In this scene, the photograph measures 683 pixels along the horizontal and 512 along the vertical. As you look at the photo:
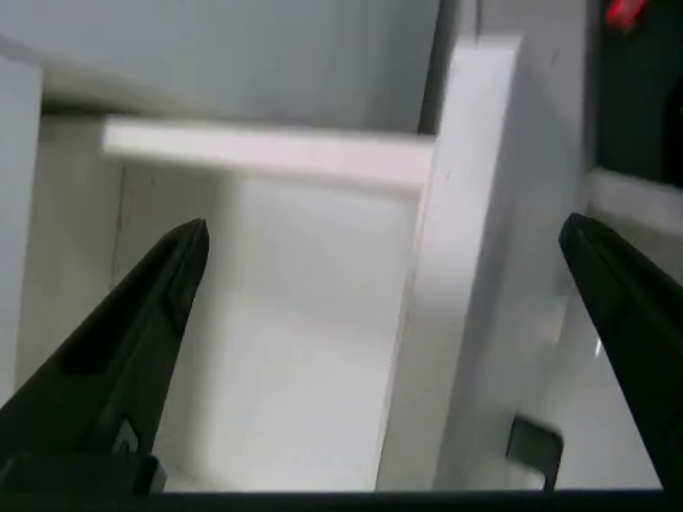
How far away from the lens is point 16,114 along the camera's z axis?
0.24 metres

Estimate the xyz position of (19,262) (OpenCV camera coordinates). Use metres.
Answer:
(-0.171, 0.003, 0.249)

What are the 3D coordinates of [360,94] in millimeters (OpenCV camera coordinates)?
(19, -156, 451)

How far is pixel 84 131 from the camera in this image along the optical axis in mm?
298

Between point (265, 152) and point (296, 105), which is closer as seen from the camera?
point (265, 152)

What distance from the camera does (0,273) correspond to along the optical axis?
0.24 m

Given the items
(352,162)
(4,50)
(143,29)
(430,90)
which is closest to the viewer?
(352,162)

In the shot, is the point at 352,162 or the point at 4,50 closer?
the point at 352,162

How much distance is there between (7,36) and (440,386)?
25.9cm

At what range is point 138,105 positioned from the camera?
0.938ft

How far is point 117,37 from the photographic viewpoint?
0.27 meters

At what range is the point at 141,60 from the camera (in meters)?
0.28

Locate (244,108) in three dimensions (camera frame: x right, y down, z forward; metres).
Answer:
(-0.072, -0.109, 0.346)

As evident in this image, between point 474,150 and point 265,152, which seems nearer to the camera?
point 474,150

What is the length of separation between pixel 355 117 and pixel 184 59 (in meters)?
0.18

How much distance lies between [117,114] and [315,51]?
179mm

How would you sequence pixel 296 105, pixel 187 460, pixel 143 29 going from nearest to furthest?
pixel 143 29
pixel 296 105
pixel 187 460

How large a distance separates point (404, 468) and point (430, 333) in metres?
0.04

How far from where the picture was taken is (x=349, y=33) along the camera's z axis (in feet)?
1.40

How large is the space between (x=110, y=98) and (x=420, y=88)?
0.36 m

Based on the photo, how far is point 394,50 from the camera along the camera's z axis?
487 millimetres

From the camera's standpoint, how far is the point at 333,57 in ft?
1.35

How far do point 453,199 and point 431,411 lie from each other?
0.06 m
